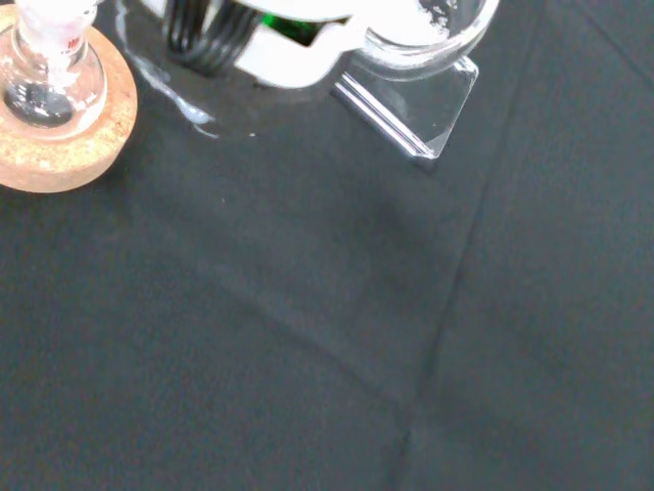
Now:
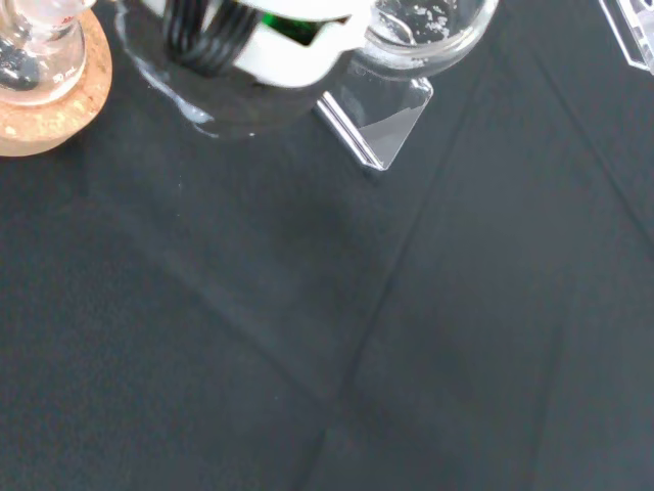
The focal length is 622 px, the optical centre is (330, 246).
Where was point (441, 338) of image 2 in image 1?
[527, 326]
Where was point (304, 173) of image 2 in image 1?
[349, 172]
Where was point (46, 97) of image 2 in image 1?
[75, 128]
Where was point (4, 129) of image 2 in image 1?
[38, 163]
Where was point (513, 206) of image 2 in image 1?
[589, 178]
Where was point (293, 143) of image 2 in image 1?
[334, 144]
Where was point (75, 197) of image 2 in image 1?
[120, 223]
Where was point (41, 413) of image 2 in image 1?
[110, 437]
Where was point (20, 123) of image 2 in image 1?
[53, 155]
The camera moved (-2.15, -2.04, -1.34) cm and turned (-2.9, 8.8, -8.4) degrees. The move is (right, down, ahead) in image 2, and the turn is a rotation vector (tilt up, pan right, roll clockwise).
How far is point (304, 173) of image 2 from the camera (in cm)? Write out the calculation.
In image 1: (349, 172)
Lens distortion: small
Corrected for the turn = (349, 172) rotated by (2.9, -8.8, 8.4) degrees = (266, 136)
Shift in x = 266 - 304 = -38 px
Pixels from centre = 266 - 330 = -64 px
Depth = (focal length * move right - pixels from centre * move ahead) / shift = (622 * (-2.15) - (-64) * (-1.34)) / (-38) = (-1337.3 - 85.76) / (-38) = -1423.06 / (-38) = 37.4 cm
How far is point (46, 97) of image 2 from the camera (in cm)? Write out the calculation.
In image 1: (75, 128)
Lens distortion: small
Corrected for the turn = (75, 128) rotated by (2.9, -8.8, 8.4) degrees = (-24, 38)
Shift in x = -24 - 46 = -70 px
Pixels from centre = -24 - 330 = -354 px
Depth = (focal length * move right - pixels from centre * move ahead) / shift = (622 * (-2.15) - (-354) * (-1.34)) / (-70) = (-1337.3 - 474.36) / (-70) = -1811.66 / (-70) = 25.9 cm
